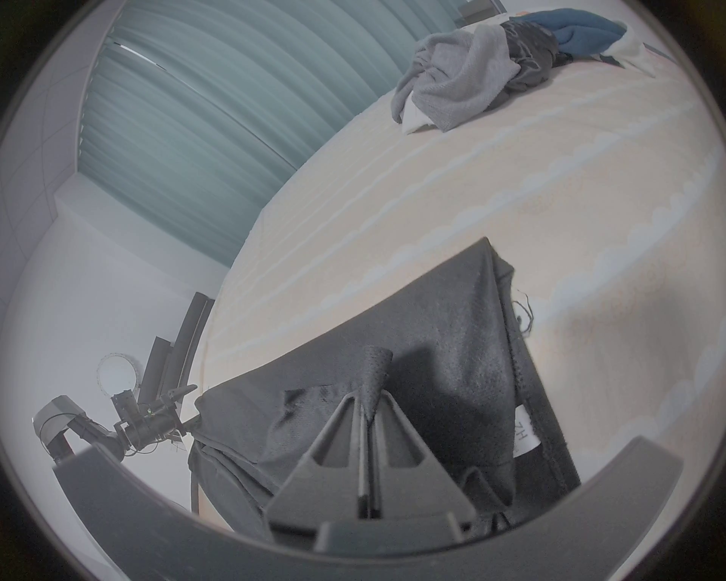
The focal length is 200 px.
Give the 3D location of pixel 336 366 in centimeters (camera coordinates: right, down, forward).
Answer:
(-1.8, 5.4, 13.5)

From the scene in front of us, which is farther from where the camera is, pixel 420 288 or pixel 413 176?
pixel 413 176

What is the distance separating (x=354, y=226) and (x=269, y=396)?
210mm

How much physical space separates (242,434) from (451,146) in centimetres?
41.1

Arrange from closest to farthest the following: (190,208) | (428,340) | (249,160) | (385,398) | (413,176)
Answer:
1. (385,398)
2. (428,340)
3. (413,176)
4. (249,160)
5. (190,208)

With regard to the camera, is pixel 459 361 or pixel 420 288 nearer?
pixel 459 361

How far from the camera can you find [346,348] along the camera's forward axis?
0.14m

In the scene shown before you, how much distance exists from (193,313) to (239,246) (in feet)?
3.02

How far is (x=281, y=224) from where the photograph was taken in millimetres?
518

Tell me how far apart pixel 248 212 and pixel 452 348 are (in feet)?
6.67

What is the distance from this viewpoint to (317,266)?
241mm

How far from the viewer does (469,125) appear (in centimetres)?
17.1

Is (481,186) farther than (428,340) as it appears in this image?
Yes

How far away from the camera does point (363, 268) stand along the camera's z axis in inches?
7.03

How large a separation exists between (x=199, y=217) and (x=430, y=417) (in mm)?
2407

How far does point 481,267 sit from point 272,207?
108.1 centimetres

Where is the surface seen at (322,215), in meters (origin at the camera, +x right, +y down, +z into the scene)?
(-0.068, -0.130, 0.319)

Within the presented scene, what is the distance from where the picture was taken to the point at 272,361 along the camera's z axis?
0.661ft

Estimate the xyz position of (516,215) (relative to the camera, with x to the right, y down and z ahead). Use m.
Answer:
(0.099, -0.048, 0.101)

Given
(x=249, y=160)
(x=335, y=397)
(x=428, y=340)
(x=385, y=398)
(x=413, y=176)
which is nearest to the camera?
(x=385, y=398)

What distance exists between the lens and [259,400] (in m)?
0.19

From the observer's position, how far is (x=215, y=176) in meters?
1.27

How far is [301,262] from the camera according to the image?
0.921 feet
